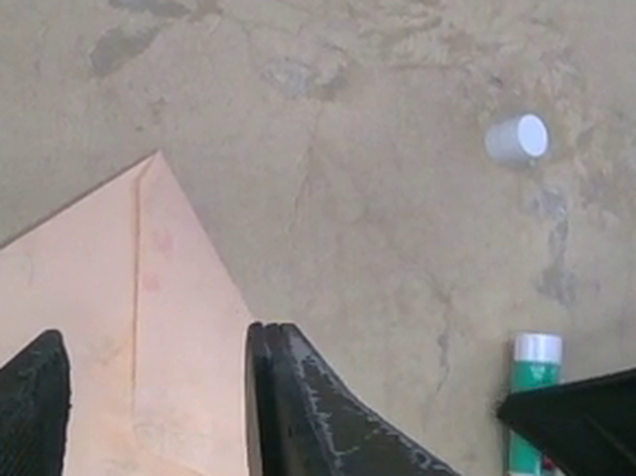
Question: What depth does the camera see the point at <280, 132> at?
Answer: 14.9 inches

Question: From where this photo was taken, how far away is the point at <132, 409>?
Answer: 12.6 inches

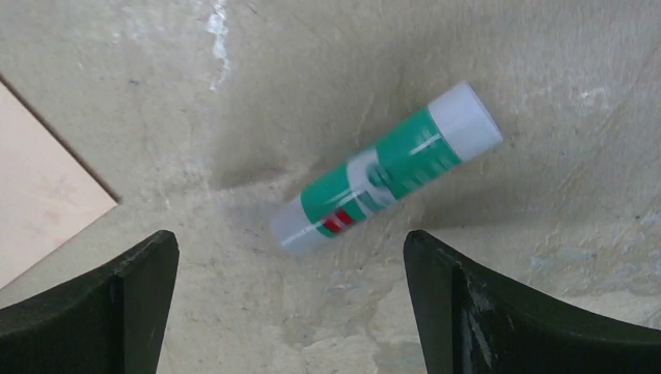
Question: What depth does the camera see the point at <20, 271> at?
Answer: 7.7 inches

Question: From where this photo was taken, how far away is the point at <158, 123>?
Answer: 6.0 inches

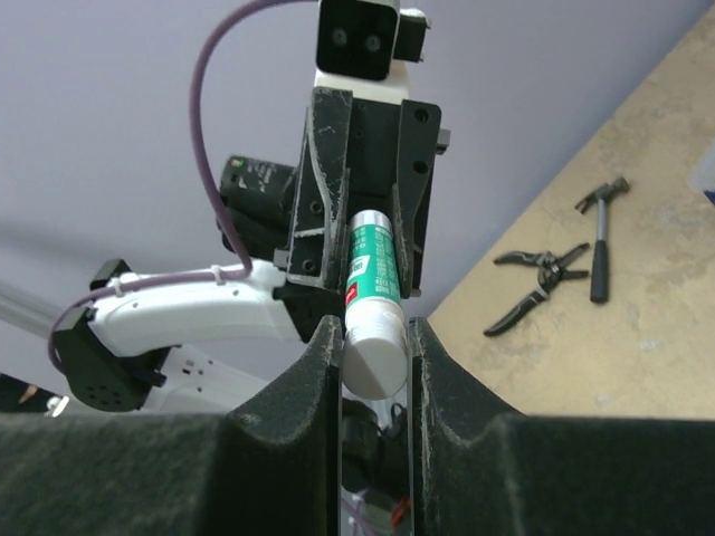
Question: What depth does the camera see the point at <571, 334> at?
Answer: 20.8 inches

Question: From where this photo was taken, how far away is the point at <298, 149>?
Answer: 27.5 inches

